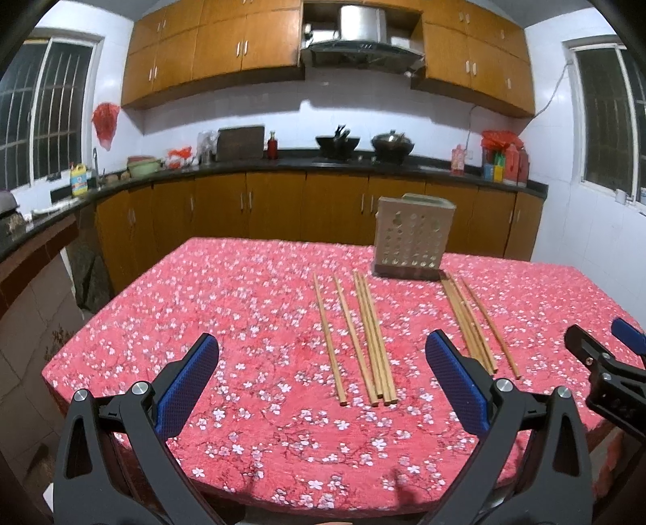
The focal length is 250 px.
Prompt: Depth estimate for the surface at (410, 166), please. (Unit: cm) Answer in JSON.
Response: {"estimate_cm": 157.0}

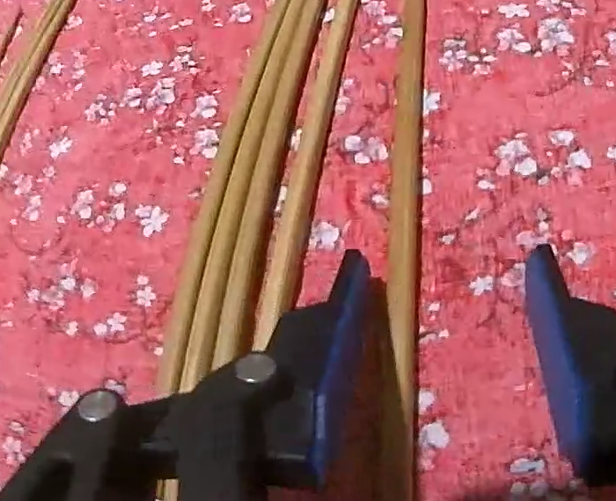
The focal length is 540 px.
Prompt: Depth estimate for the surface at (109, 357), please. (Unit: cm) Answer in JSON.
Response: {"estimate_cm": 15.5}

